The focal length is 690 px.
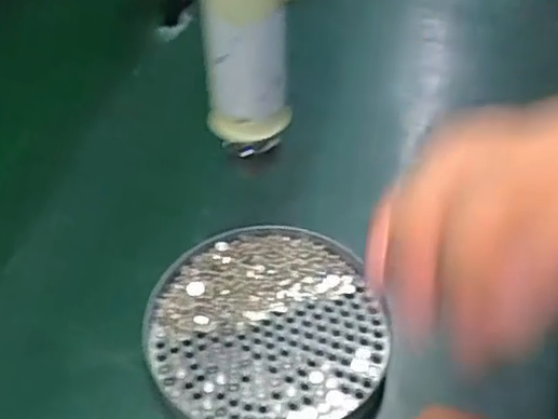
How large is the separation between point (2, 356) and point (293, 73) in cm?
28.8

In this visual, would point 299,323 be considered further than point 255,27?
Yes

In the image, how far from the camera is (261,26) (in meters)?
0.28

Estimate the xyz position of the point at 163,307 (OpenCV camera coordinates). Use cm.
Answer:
(-5.7, 4.8, 33.7)

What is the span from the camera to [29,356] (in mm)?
336

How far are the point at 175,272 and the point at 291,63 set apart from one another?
0.718ft

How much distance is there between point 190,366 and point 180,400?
0.02m

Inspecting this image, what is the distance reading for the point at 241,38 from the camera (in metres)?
0.28

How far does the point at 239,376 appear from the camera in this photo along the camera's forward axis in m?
0.32

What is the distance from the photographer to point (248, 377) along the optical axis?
1.033 ft

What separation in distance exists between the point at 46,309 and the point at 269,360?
0.408ft

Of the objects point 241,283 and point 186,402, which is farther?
point 241,283

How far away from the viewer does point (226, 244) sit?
1.174 ft

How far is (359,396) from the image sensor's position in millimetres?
307

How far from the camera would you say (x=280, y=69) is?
0.986ft

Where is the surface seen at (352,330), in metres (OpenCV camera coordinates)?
(0.035, 0.058, 0.331)

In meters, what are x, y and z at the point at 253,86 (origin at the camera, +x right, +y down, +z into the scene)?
(-0.011, -0.052, 0.297)

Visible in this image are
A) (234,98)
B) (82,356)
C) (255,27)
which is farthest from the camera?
(82,356)

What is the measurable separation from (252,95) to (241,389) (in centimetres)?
13.1

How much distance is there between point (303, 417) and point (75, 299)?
142 millimetres

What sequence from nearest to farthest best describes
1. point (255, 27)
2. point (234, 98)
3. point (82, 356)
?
point (255, 27)
point (234, 98)
point (82, 356)

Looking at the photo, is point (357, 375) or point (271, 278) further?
point (271, 278)

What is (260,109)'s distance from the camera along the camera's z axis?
0.31 m
